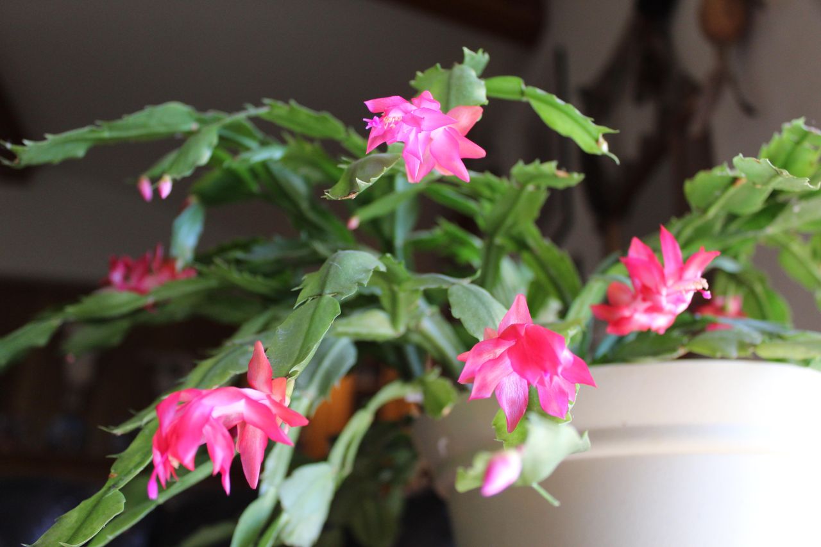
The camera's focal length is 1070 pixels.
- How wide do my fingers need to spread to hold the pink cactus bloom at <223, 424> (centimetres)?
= 4.3
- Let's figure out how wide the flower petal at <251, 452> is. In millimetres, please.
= 10
